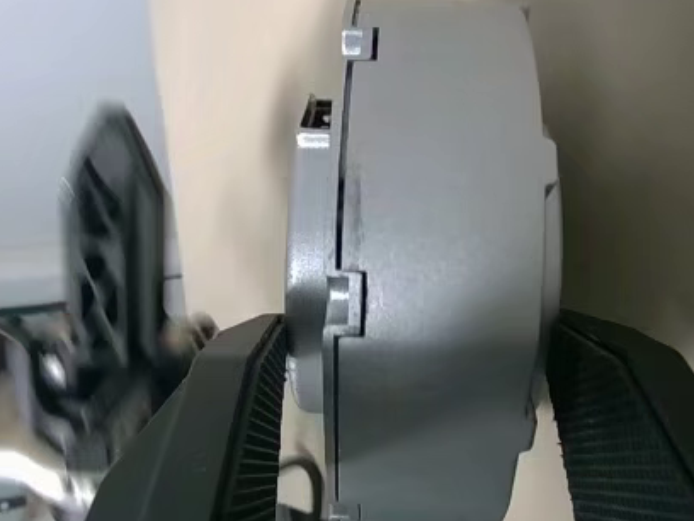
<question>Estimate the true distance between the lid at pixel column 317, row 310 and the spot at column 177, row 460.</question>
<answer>3.2 cm.</answer>
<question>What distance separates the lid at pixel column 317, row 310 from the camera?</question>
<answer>9.3 cm.</answer>
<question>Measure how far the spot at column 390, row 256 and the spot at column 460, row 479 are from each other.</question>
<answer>3.5 cm.</answer>
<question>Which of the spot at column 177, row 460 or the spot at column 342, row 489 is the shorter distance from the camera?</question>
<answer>The spot at column 177, row 460.</answer>
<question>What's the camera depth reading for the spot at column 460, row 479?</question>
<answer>9.7 cm.</answer>
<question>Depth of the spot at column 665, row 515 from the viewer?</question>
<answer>6.7 cm.</answer>
